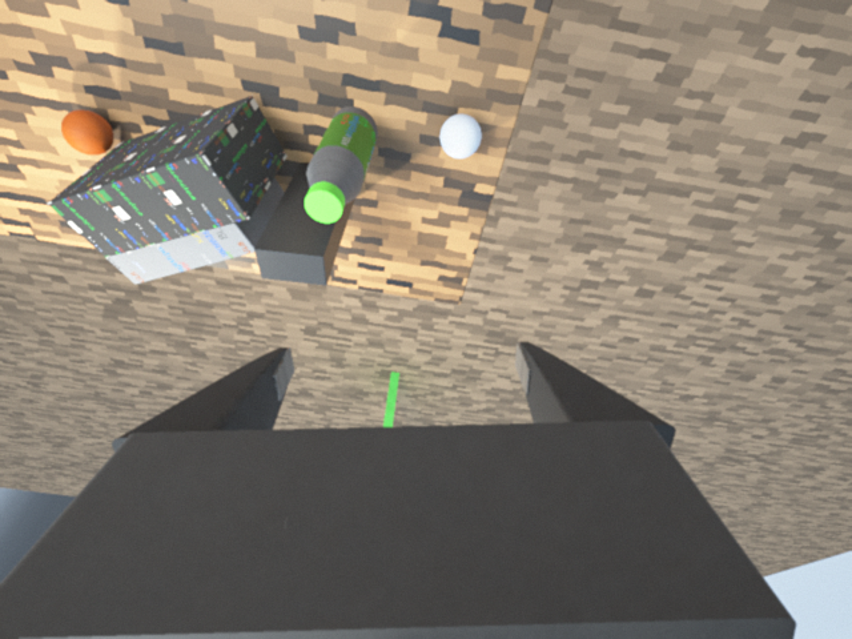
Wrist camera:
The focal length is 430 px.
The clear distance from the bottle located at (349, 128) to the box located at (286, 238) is 0.9 inches.
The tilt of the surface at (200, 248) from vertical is 90°.
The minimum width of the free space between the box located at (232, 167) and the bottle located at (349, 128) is 2.3 inches.
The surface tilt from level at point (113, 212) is 0°.
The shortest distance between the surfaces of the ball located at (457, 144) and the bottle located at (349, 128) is 2.6 inches.
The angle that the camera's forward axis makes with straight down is 48°.
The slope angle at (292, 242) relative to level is 90°.
